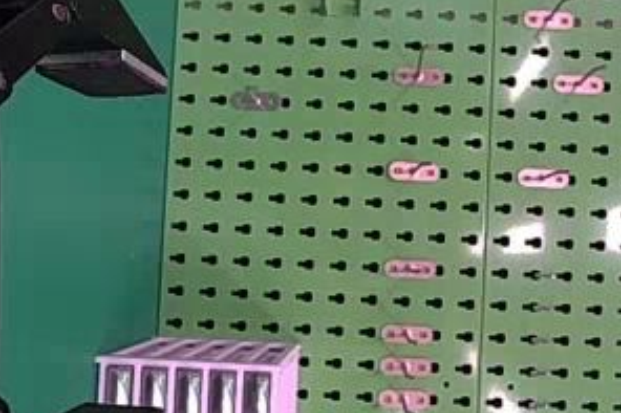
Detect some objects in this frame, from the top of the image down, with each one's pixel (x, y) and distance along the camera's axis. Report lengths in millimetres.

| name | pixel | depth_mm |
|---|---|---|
| pink pegboard hook | [536, 19] | 696 |
| pink pegboard hook | [405, 76] | 695 |
| pink pegboard hook | [565, 84] | 694 |
| pink pegboard hook | [429, 172] | 692 |
| pink pegboard hook | [529, 177] | 690 |
| pink pegboard hook | [395, 269] | 693 |
| pink pegboard hook | [393, 334] | 688 |
| pink pegboard hook | [416, 367] | 686 |
| pink pegboard hook | [416, 401] | 685 |

